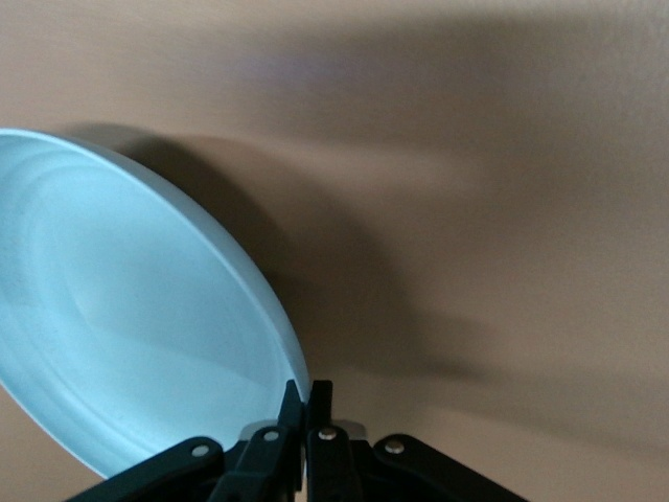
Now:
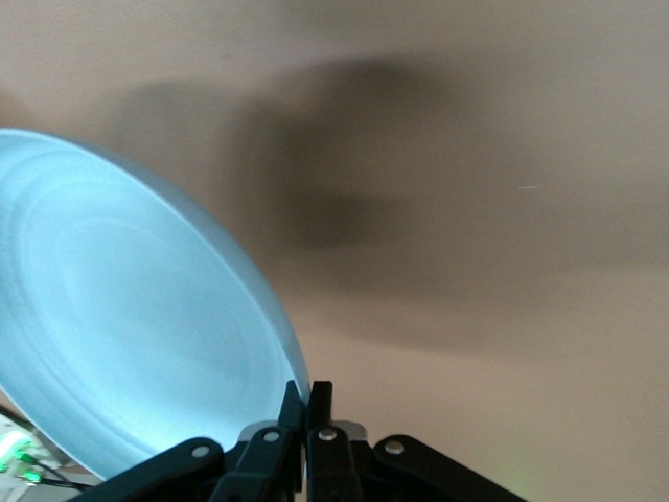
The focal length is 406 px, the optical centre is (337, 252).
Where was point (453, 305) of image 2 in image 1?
out of view
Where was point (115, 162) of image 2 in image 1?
moved
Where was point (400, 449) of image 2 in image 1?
on the gripper
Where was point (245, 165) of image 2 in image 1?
out of view
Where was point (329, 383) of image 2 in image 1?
on the gripper
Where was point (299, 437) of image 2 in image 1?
on the gripper
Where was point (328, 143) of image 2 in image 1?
out of view
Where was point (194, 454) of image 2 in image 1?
on the gripper
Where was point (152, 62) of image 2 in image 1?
out of view
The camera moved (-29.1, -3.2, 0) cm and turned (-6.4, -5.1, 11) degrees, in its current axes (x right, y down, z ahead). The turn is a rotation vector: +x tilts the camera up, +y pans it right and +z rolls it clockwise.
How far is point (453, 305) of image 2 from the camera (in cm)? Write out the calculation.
Same point in image 1: out of view, so can't triangulate
Depth by eye ≈ 28.0 cm
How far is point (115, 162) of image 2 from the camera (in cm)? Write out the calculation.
Same point in image 1: it moved, so can't triangulate
Depth by eye ≈ 13.2 cm
